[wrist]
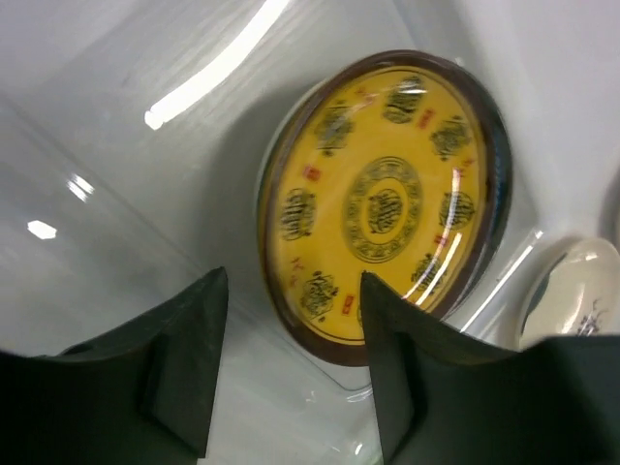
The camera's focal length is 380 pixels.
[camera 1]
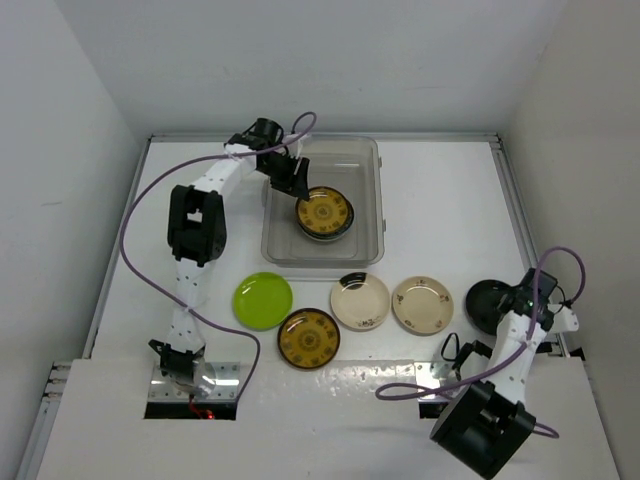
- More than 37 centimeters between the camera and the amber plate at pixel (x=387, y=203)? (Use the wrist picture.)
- no
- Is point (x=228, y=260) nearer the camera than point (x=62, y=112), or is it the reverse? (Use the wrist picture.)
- point (x=62, y=112)
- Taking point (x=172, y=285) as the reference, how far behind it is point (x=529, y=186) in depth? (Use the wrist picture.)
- 10.5 centimeters
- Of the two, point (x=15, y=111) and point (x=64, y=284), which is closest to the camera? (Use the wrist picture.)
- point (x=15, y=111)
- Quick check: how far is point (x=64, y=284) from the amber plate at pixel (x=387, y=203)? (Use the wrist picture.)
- 15.8 centimeters
